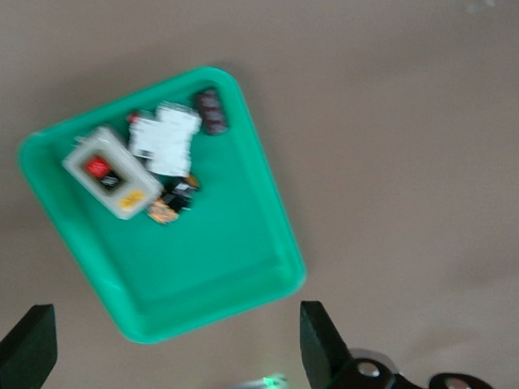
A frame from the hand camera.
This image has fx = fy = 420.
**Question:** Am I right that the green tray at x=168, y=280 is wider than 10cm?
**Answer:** yes

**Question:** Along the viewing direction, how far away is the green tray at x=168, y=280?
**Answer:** ~57.1cm

